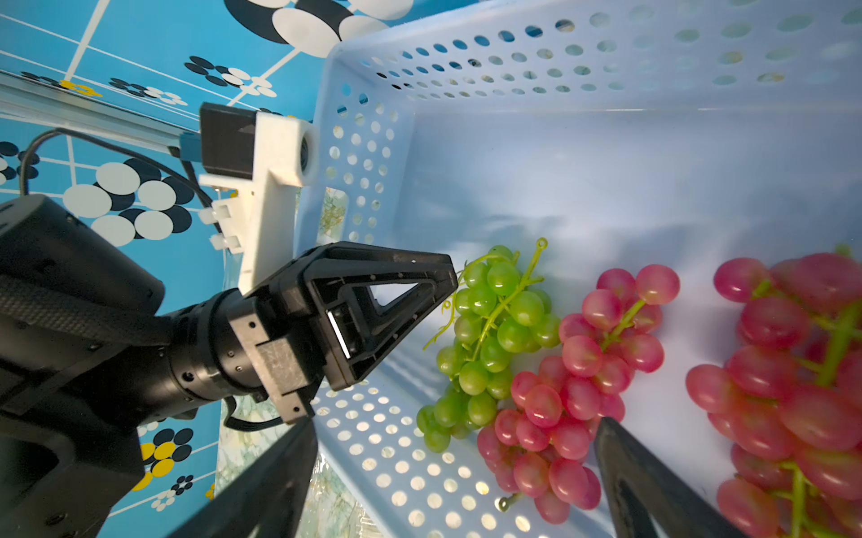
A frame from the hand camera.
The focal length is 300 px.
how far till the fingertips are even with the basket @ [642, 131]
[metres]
0.115
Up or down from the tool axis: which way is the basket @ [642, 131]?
up
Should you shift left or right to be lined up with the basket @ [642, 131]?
right
